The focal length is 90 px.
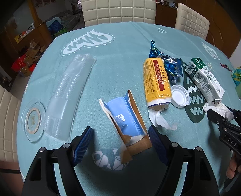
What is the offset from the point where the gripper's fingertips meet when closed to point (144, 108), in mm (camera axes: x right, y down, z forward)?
(37, -26, 4)

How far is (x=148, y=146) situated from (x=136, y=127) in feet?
0.103

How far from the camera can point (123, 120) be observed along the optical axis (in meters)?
0.127

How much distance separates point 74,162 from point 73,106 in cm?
9.3

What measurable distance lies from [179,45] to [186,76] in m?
0.159

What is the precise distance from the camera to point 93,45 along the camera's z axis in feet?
0.687

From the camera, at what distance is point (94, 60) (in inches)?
7.01

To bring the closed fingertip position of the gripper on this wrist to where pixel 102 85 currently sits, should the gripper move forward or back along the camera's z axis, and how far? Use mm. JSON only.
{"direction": "forward", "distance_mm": 22}

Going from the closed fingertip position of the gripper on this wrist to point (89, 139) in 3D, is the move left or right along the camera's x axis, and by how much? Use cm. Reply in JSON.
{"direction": "left", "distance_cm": 3.8}

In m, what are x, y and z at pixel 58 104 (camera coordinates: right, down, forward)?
(-0.094, 0.004, 0.118)

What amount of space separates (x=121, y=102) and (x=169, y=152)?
0.097m

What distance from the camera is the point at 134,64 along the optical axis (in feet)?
0.567

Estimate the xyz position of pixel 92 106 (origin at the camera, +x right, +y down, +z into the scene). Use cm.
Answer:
(-4.3, 0.6, 13.7)

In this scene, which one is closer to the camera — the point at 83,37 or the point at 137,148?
the point at 137,148

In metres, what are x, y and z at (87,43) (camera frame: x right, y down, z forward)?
(-0.098, -0.171, 0.217)

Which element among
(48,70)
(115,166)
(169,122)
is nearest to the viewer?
(115,166)

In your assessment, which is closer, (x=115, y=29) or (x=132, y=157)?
(x=132, y=157)

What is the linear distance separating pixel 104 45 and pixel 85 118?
0.615 feet

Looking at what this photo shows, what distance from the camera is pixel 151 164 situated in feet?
0.329

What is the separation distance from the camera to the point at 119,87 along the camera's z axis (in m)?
0.151

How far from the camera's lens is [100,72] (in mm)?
164

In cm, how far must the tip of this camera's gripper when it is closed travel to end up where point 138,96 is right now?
5.4

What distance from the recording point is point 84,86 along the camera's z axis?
0.153 meters

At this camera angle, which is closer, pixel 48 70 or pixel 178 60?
pixel 178 60

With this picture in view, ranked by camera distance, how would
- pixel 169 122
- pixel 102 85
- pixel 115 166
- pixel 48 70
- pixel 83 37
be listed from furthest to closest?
pixel 83 37 > pixel 48 70 > pixel 102 85 > pixel 169 122 > pixel 115 166

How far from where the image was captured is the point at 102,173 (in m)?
0.096

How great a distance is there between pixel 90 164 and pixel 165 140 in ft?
0.329
